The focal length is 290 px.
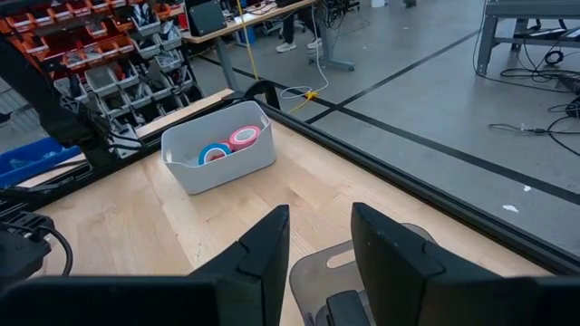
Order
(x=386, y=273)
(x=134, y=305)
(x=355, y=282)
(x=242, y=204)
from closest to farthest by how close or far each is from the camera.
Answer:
(x=134, y=305)
(x=386, y=273)
(x=355, y=282)
(x=242, y=204)

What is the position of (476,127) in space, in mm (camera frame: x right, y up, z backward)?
(1195, 248, -1886)

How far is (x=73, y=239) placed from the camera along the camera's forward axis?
1.637 feet

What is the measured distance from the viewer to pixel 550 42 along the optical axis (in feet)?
6.74

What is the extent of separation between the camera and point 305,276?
0.28m

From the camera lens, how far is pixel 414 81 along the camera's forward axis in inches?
101.78

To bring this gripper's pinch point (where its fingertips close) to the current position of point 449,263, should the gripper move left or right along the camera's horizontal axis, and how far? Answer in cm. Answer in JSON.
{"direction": "right", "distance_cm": 2.3}

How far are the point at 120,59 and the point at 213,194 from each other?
1.99 metres

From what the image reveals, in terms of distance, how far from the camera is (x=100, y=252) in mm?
462

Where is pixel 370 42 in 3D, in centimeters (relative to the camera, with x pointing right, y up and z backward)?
(98.5, 154.0, -365.1)

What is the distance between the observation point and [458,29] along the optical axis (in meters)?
3.37

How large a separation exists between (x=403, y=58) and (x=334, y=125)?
1363 millimetres

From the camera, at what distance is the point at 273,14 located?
2335 millimetres

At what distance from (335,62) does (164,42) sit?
1.81 metres

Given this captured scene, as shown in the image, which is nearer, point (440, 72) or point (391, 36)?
point (440, 72)

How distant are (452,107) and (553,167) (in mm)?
795

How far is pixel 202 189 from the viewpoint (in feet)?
1.72

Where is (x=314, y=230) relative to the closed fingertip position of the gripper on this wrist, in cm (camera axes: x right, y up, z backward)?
(2.1, -7.2, -29.9)

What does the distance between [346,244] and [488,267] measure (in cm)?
16.6

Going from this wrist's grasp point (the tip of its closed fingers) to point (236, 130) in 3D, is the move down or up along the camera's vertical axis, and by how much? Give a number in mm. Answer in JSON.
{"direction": "up", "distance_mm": 91}

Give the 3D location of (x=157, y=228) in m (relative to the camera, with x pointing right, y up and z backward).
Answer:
(-0.219, -0.103, -0.478)

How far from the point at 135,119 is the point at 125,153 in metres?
1.69

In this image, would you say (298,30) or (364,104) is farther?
(298,30)

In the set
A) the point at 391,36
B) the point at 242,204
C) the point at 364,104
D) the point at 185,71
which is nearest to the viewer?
the point at 242,204

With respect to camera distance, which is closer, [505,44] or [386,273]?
[386,273]

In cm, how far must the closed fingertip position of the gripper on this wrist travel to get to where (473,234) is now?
32.6

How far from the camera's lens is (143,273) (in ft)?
1.35
